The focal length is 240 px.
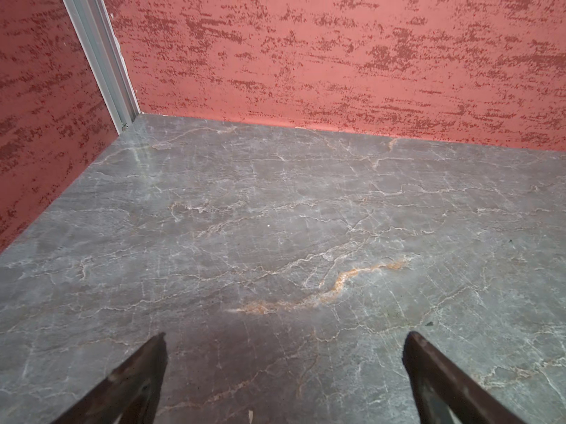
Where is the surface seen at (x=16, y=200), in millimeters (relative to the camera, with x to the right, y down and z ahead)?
(-302, -13, 272)

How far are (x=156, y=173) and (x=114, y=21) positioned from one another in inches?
9.19

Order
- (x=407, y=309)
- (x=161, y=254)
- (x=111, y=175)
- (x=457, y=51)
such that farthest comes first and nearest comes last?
1. (x=457, y=51)
2. (x=111, y=175)
3. (x=161, y=254)
4. (x=407, y=309)

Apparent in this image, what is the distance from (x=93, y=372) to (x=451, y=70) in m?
0.53

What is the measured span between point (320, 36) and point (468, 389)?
39.8 centimetres

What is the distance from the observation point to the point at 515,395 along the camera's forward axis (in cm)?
16.7

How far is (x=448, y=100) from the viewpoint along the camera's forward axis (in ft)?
1.29

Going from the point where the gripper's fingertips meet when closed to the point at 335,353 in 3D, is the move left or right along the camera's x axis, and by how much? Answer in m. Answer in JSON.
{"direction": "right", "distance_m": 0.039}

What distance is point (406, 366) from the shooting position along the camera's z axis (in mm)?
93

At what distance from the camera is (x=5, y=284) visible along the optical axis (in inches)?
7.76

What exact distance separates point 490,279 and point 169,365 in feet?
0.95

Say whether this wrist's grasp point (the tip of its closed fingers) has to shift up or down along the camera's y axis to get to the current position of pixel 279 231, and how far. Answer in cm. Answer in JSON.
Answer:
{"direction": "up", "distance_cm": 3.1}

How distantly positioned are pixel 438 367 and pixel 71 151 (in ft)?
1.49

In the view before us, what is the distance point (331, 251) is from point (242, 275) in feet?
0.30

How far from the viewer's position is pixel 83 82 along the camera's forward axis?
1.143ft

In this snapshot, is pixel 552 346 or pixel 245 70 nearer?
pixel 552 346

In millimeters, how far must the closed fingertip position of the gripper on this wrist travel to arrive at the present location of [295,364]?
94

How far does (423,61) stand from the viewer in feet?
1.17

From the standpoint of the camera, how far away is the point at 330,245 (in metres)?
0.25

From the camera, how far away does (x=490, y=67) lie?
0.36m

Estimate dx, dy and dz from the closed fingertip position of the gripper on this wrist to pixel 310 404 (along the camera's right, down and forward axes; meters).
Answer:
(0.018, 0.067, 0.063)

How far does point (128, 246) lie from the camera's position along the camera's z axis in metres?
0.23

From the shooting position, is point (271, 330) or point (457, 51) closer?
point (271, 330)

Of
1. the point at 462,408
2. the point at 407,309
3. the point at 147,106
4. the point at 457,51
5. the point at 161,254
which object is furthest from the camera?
the point at 147,106

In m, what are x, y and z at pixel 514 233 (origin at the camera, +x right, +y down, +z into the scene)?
(0.271, 0.023, 0.276)

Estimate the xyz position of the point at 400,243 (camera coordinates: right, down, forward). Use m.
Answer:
(0.126, 0.032, 0.254)

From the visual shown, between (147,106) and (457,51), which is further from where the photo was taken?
(147,106)
